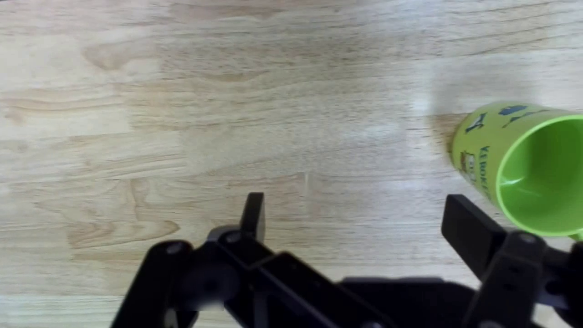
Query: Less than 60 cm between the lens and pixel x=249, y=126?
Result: Yes.
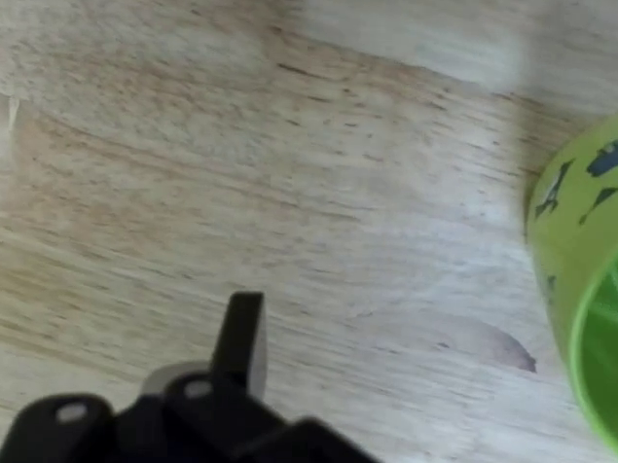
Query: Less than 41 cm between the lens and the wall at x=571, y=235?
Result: Yes.
